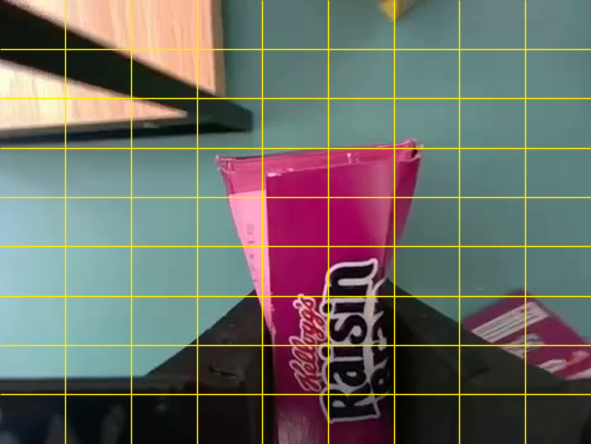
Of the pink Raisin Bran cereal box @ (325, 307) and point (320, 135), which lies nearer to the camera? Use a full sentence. Of the pink Raisin Bran cereal box @ (325, 307) and point (320, 135), the camera is closer to the pink Raisin Bran cereal box @ (325, 307).
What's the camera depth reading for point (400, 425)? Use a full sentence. From the lens, point (400, 425) is about 8.0 centimeters away.
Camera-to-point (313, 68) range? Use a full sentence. The z-distance from the camera to point (313, 68) is 19.5 centimeters.
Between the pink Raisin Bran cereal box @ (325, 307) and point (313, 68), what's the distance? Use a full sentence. The pink Raisin Bran cereal box @ (325, 307) and point (313, 68) are 15.1 centimeters apart.
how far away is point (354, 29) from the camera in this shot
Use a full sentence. Measured from the camera, point (354, 29) is 19.0 centimeters away.
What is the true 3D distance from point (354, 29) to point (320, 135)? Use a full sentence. A string stretched from point (354, 29) to point (320, 135) would measure 5.2 centimeters.
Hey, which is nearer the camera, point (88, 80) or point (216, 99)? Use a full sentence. Between point (88, 80) and point (216, 99), the one more in the foreground is point (88, 80).
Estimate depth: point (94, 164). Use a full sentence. Point (94, 164) appears at a camera distance of 21.9 centimeters.
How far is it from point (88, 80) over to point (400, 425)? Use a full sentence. Measured in 3D, the distance from point (88, 80) to point (400, 425) is 9.6 centimeters.
